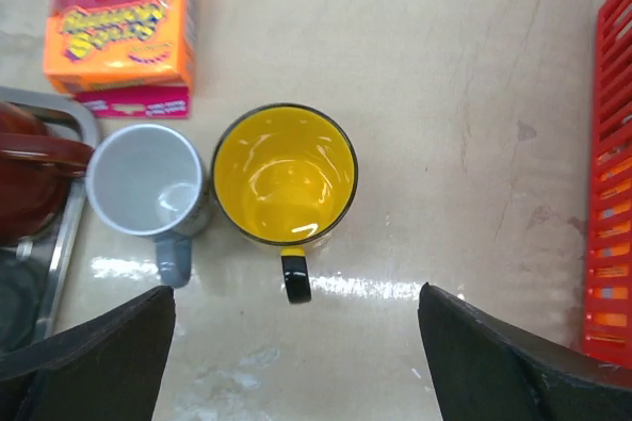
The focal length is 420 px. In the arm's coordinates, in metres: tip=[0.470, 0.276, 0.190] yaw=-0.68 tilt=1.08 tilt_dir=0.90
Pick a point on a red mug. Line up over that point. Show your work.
Red mug: at (12, 172)
Spot straight below the gripper: (302, 314)
Error right in the image ≈ -0.200 m
Error up in the image ≈ 0.094 m
Image right, in the arm's axes = (cos(yaw), sin(yaw)) = (cos(-0.68), sin(-0.68)) = (0.778, -0.629)
Image up, in the arm's axes = (-sin(yaw), cos(yaw)) = (0.629, 0.778)
Move = error right * image right + error up * image up = -0.200 * (0.778, -0.629) + 0.094 * (0.629, 0.778) = (-0.096, 0.199) m
New position = tip + move = (0.470, 0.276) + (-0.096, 0.199) = (0.374, 0.475) m
Length of the move = sqrt((-0.096)^2 + 0.199^2) = 0.221 m
Lined up before the move (within 0.02 m)? 0.221 >= 0.02, so no
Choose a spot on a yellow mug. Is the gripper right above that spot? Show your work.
Yellow mug: at (285, 161)
Spot straight below the gripper: (302, 314)
Error right in the image ≈ -0.012 m
Error up in the image ≈ 0.117 m
Image right, in the arm's axes = (cos(yaw), sin(yaw)) = (cos(-0.68), sin(-0.68)) = (0.778, -0.629)
Image up, in the arm's axes = (-sin(yaw), cos(yaw)) = (0.629, 0.778)
Move = error right * image right + error up * image up = -0.012 * (0.778, -0.629) + 0.117 * (0.629, 0.778) = (0.064, 0.099) m
New position = tip + move = (0.470, 0.276) + (0.064, 0.099) = (0.534, 0.375) m
Length of the move = sqrt(0.064^2 + 0.099^2) = 0.118 m
Lined up (within 0.02 m)? 0.118 >= 0.02, so no
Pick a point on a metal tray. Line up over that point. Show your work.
Metal tray: at (67, 118)
Spot straight below the gripper: (302, 314)
Error right in the image ≈ -0.191 m
Error up in the image ≈ 0.157 m
Image right, in the arm's axes = (cos(yaw), sin(yaw)) = (cos(-0.68), sin(-0.68)) = (0.778, -0.629)
Image up, in the arm's axes = (-sin(yaw), cos(yaw)) = (0.629, 0.778)
Move = error right * image right + error up * image up = -0.191 * (0.778, -0.629) + 0.157 * (0.629, 0.778) = (-0.050, 0.242) m
New position = tip + move = (0.470, 0.276) + (-0.050, 0.242) = (0.420, 0.518) m
Length of the move = sqrt((-0.050)^2 + 0.242^2) = 0.247 m
Lined up before the move (within 0.02 m)? 0.247 >= 0.02, so no
